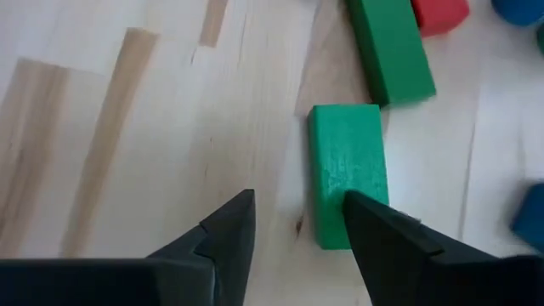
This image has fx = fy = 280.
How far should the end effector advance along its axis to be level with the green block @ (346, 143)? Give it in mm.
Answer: 14 millimeters
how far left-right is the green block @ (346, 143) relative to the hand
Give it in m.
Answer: 0.018 meters right
